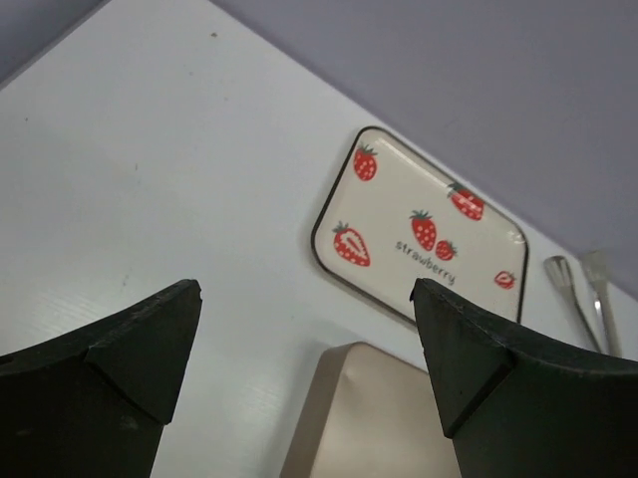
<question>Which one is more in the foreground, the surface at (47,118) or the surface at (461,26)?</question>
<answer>the surface at (47,118)</answer>
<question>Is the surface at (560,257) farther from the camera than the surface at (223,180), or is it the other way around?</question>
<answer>the surface at (560,257)</answer>
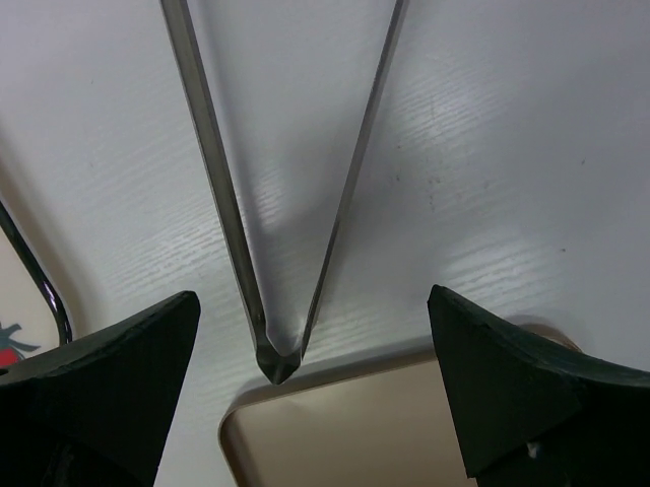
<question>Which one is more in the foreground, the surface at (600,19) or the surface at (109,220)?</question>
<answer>the surface at (600,19)</answer>
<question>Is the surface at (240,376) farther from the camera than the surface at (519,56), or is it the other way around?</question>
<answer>the surface at (240,376)</answer>
